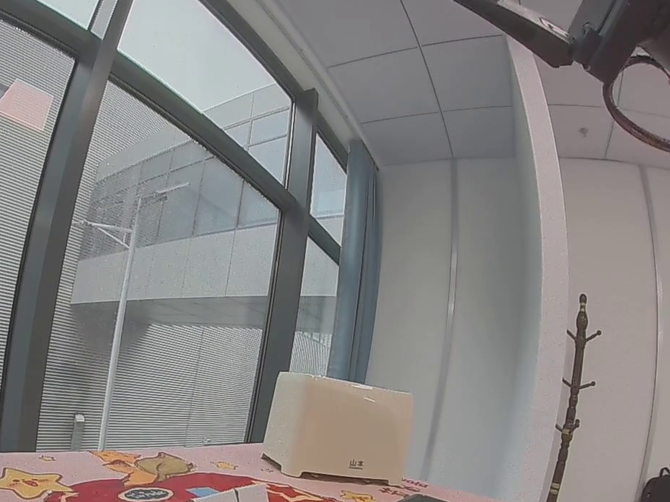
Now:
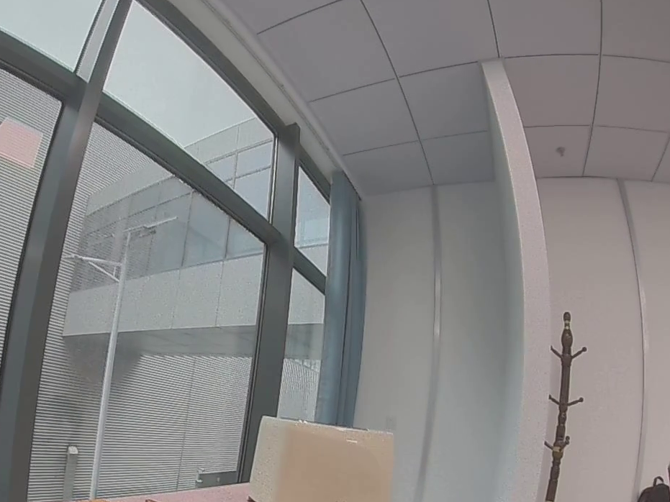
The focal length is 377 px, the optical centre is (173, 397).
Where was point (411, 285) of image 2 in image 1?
[426, 258]
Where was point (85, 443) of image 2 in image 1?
[92, 411]
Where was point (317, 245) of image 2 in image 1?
[332, 216]
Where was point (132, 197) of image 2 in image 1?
[144, 163]
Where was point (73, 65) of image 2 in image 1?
[87, 23]
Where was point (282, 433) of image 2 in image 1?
[300, 387]
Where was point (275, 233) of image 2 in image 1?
[291, 199]
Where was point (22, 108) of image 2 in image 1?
[33, 69]
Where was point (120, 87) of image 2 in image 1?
[135, 47]
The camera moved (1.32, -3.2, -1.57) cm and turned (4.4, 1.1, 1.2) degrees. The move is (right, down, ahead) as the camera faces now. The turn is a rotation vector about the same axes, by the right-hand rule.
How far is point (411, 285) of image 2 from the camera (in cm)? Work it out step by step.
In image 1: (426, 258)
Lens distortion: too large to triangulate
Depth ≈ 251.7 cm
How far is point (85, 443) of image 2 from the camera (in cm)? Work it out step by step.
In image 1: (92, 411)
Lens distortion: small
Without the rotation = (92, 411) rotated by (-4.4, -1.1, -1.2) degrees = (85, 442)
Parallax in y = 442 - 443 = -1 px, too small to triangulate
Depth ≈ 136.1 cm
